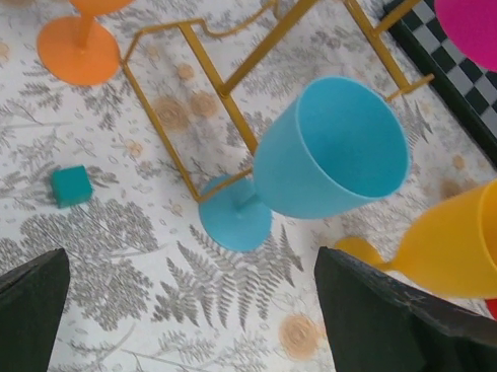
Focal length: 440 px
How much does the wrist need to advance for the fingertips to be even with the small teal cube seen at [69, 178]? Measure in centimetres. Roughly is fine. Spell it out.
Fifteen centimetres.
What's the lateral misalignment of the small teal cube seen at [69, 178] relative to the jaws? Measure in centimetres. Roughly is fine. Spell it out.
Left ten centimetres.
